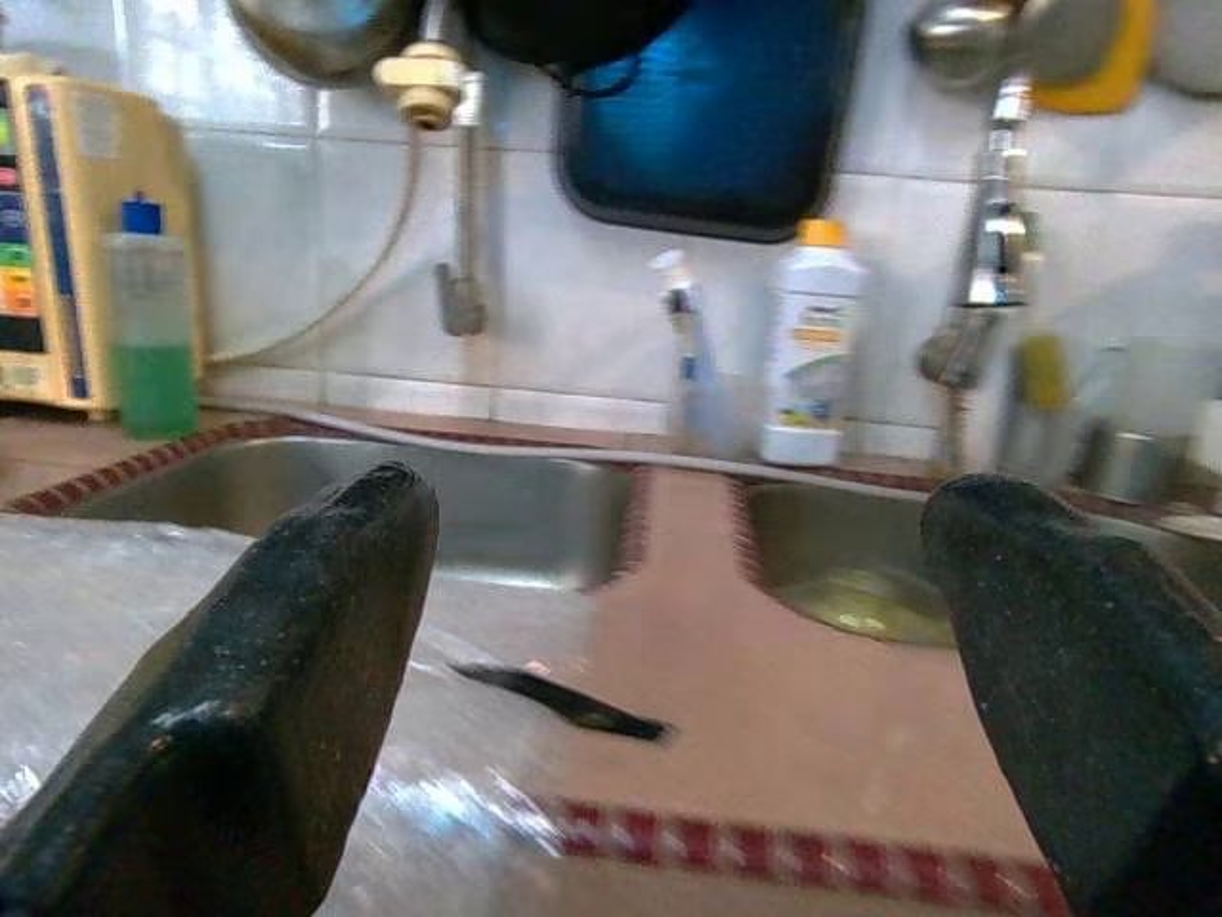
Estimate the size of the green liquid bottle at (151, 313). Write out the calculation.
Physical span ≈ 19.6 cm
Endpoints: (147, 201), (156, 437)
Span in the image = √((156 − 147)² + (437 − 201)²) = 236 px
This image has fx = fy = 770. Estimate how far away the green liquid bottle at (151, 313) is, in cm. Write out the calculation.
Distance from the camera = focal length × physical span / span in the image = 770 × 19.6 / 236 = 63.9 cm
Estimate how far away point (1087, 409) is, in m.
0.723
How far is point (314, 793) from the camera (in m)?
0.066
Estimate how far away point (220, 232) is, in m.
0.790
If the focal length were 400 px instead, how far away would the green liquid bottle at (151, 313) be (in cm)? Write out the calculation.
Distance from the camera = focal length × physical span / span in the image = 400 × 19.6 / 236 = 33.2 cm
